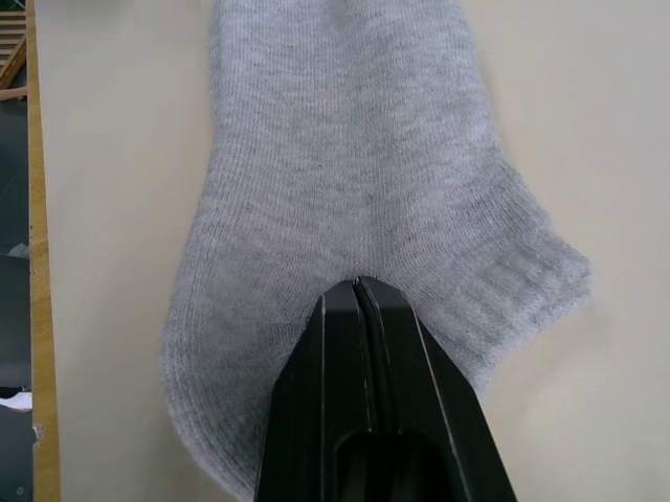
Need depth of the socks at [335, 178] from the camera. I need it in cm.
10.4 cm or so.
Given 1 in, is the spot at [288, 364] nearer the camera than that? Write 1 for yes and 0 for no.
0
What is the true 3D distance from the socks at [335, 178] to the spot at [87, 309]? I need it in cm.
About 7.1 cm apart.
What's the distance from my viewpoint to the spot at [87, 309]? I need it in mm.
About 102 mm from the camera.
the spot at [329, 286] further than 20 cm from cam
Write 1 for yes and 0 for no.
0
